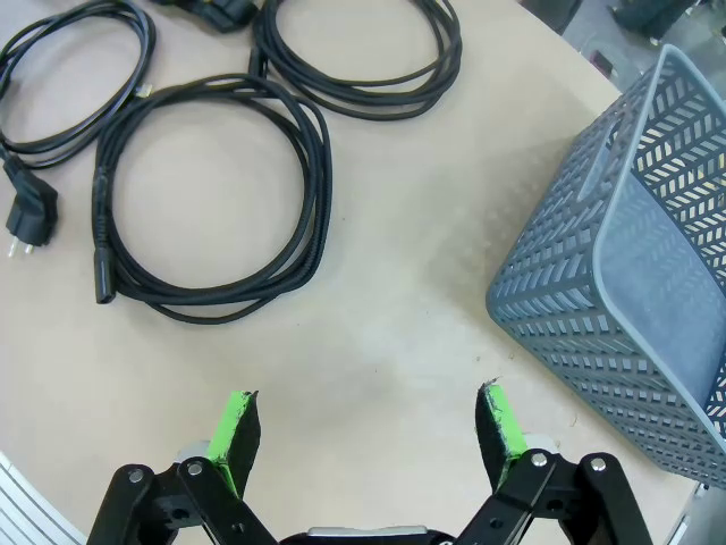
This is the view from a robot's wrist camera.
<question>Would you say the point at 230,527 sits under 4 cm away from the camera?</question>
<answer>No.</answer>
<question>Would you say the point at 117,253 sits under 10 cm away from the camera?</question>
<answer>No.</answer>
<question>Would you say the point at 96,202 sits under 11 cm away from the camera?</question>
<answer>No.</answer>
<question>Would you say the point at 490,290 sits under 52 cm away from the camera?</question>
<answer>Yes.</answer>
